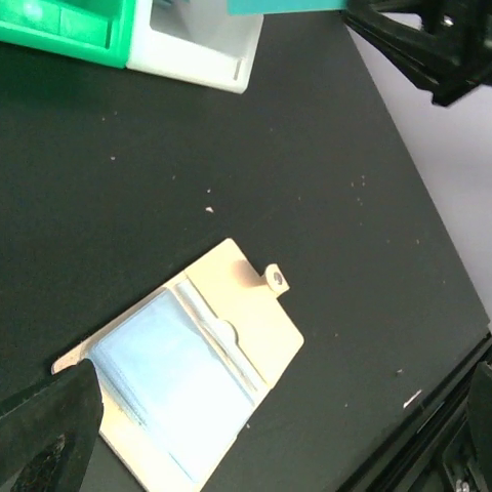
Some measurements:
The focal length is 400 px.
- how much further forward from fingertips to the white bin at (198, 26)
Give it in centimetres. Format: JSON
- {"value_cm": 36.2}
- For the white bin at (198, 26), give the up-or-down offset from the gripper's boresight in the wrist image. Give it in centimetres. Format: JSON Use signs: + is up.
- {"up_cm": 9.9}
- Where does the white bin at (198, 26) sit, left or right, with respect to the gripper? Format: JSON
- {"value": "left"}
